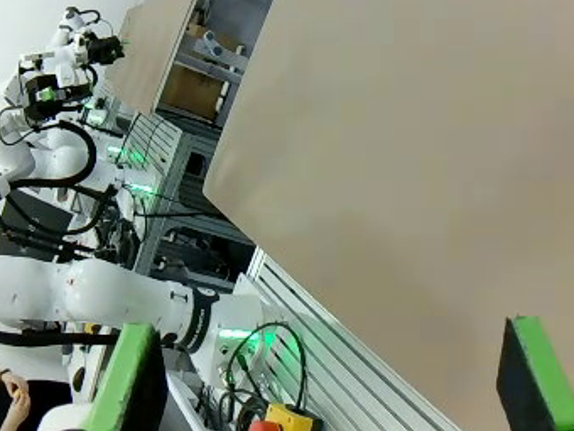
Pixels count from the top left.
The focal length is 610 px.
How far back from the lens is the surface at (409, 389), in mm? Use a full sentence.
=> In this image, the depth of the surface at (409, 389) is roughly 792mm.
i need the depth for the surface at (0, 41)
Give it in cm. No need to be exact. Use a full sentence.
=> The surface at (0, 41) sits 494cm from the camera.
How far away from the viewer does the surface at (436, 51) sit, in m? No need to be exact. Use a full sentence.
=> The surface at (436, 51) has a depth from the camera of 0.71m.
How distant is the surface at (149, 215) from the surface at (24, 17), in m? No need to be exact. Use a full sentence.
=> A string stretched from the surface at (24, 17) to the surface at (149, 215) would measure 3.85m.
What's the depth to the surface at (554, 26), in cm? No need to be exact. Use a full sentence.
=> The camera is separated from the surface at (554, 26) by 55cm.
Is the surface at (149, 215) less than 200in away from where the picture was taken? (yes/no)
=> yes
